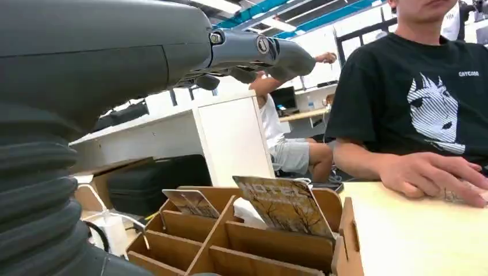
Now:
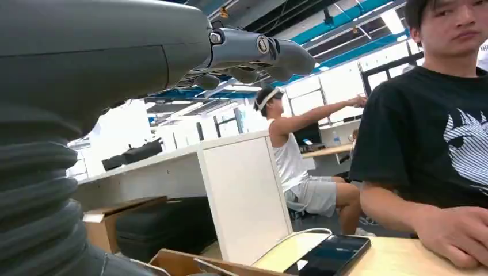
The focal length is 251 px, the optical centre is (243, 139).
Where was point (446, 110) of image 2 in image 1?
[411, 74]
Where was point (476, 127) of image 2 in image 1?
[433, 90]
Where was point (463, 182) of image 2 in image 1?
[419, 137]
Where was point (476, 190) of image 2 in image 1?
[428, 143]
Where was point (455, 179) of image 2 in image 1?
[413, 135]
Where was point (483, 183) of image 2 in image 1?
[434, 137]
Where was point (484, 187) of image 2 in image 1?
[434, 141]
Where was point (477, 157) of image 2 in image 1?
[432, 116]
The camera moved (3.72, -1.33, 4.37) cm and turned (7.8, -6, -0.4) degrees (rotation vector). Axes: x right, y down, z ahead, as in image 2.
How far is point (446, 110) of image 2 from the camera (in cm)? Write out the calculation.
Same point in image 1: (411, 74)
Lens distortion: small
With the camera's turn undone = (411, 74) rotated by (-7.8, 6, 0.4) degrees = (447, 107)
Shift in y = 107 - 110 = -3 px, too small to triangulate
Depth: about 54.5 cm
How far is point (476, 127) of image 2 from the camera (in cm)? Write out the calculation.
Same point in image 1: (433, 90)
Lens distortion: small
With the camera's turn undone = (433, 90) rotated by (-7.8, 6, 0.4) degrees = (474, 123)
Shift in y = 123 - 127 = -4 px, too small to triangulate
Depth: about 52.2 cm
